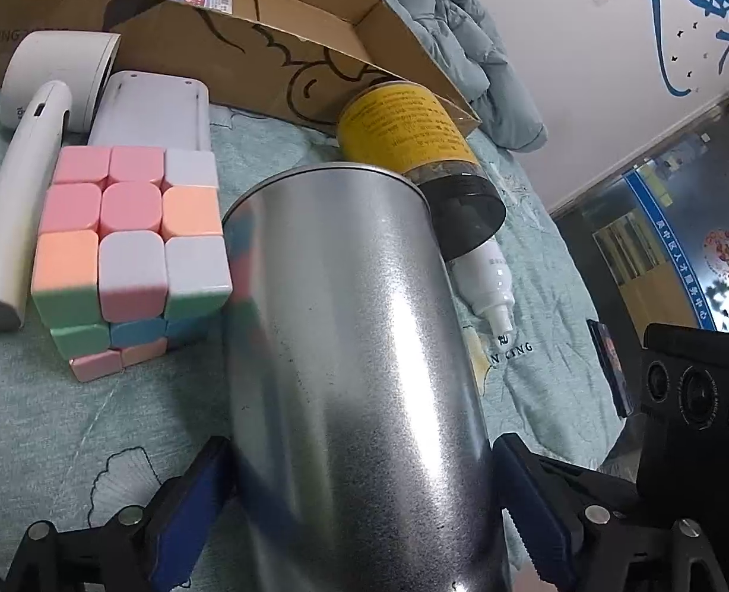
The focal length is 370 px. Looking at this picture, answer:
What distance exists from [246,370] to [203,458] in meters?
0.029

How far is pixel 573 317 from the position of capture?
42.2 centimetres

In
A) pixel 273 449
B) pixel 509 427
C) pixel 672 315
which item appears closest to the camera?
pixel 273 449

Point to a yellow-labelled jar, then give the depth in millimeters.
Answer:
[405,127], 203 millimeters

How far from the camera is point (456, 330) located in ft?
0.362

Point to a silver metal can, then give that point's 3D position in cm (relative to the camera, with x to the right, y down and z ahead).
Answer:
(357,342), at (-0.2, 1.2, 9.2)

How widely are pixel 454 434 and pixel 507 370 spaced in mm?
183

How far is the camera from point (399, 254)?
10.9 cm

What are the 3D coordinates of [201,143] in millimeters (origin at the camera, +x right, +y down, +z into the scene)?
(-75, -73, 148)

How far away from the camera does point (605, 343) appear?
479 millimetres

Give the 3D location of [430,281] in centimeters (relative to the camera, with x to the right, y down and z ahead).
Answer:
(2.0, -0.5, 11.1)

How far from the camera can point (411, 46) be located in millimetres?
367

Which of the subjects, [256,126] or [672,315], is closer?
[256,126]

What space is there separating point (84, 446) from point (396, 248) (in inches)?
4.59

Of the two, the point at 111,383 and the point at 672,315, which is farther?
the point at 672,315

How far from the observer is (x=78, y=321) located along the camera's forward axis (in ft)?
0.233

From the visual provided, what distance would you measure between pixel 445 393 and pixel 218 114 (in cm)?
20.7

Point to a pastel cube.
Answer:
[125, 236]

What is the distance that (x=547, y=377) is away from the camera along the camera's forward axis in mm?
285

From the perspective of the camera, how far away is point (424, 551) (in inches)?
2.75

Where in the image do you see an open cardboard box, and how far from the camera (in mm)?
(268, 63), 185 mm
